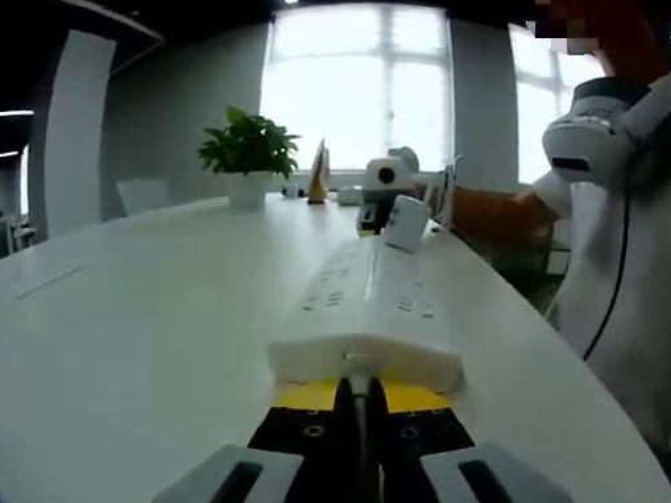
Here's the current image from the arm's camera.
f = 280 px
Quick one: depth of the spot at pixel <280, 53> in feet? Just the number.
7.3
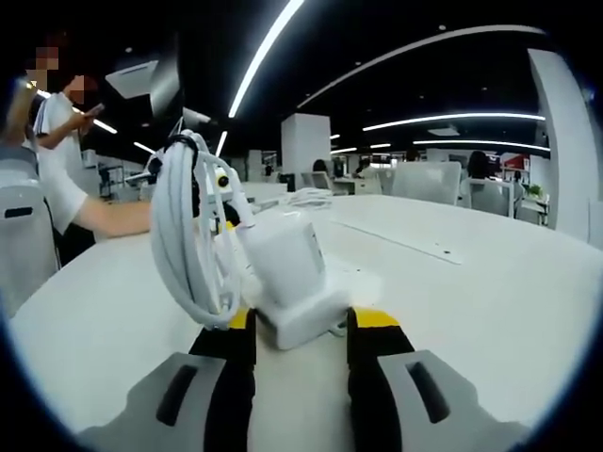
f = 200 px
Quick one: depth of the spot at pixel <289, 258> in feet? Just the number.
0.3
